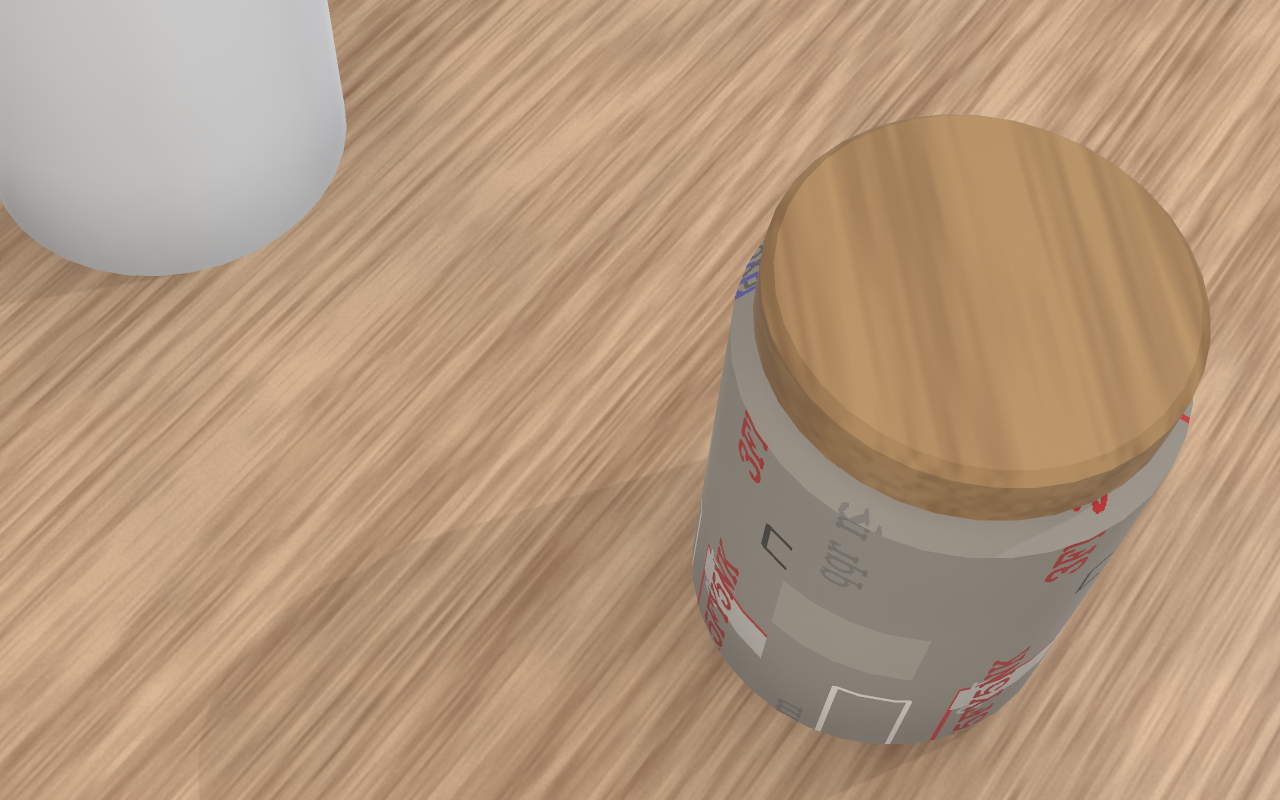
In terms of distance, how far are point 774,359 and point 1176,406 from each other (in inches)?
2.47

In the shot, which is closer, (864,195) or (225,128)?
(864,195)

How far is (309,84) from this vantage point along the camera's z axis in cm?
38.2

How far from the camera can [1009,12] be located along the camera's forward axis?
456 millimetres

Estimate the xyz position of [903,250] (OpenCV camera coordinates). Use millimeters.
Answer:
(43, -24, 269)

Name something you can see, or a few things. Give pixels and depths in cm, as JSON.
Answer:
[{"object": "jar", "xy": [938, 420], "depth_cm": 25.3}]

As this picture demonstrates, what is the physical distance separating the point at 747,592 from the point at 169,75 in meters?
0.160

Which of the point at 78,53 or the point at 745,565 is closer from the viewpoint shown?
the point at 745,565

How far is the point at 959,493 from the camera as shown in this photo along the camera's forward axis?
0.252 metres

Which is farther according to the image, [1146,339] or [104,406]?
[104,406]

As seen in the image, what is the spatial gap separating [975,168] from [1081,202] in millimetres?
18

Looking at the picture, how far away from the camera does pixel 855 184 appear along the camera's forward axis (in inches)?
10.84

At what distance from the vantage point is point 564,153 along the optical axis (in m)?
0.423

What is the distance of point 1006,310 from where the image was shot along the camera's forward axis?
0.264 m

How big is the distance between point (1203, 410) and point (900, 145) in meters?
0.151

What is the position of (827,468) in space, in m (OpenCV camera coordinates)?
(0.030, 0.011, 0.266)

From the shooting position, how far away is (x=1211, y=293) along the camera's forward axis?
410 millimetres

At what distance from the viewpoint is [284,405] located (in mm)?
381
